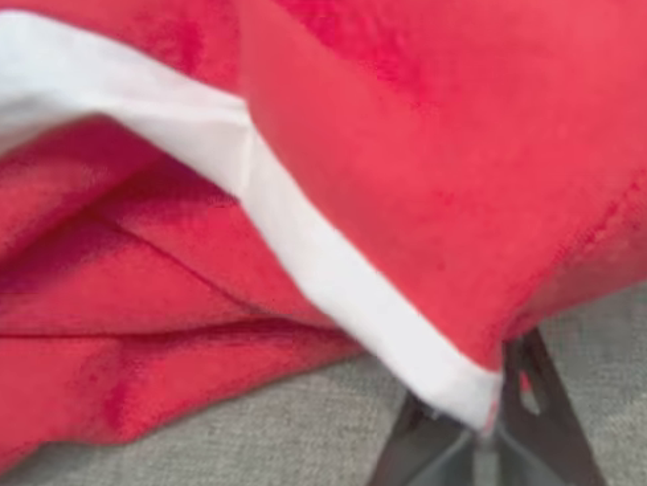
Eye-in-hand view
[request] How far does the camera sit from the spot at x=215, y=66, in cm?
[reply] roughly 12.0 cm
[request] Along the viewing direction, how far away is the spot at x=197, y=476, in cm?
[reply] roughly 13.2 cm
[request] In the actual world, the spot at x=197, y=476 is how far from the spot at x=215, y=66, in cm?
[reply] roughly 7.7 cm
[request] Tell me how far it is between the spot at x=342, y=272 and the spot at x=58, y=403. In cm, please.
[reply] roughly 7.2 cm
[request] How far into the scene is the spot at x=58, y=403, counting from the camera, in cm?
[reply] roughly 13.4 cm
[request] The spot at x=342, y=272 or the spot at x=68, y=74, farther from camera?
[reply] the spot at x=68, y=74
